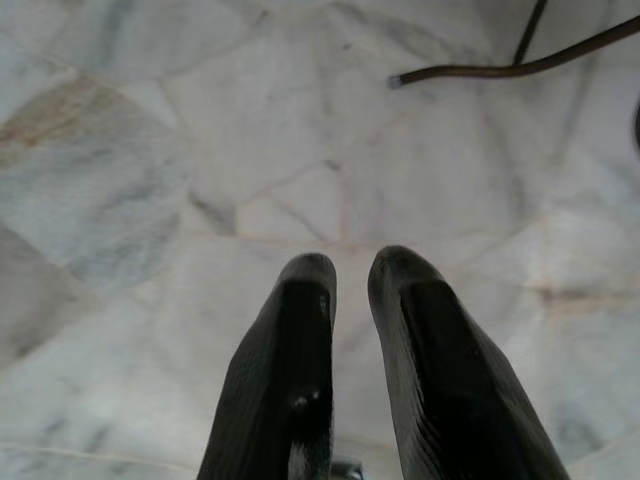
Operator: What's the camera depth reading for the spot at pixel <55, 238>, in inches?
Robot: 29.6 inches
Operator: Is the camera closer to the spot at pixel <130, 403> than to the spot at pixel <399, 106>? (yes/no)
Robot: Yes
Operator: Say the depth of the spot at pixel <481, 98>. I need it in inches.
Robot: 33.9 inches
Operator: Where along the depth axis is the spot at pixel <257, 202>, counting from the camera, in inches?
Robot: 30.6 inches
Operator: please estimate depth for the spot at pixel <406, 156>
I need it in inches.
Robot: 32.3 inches
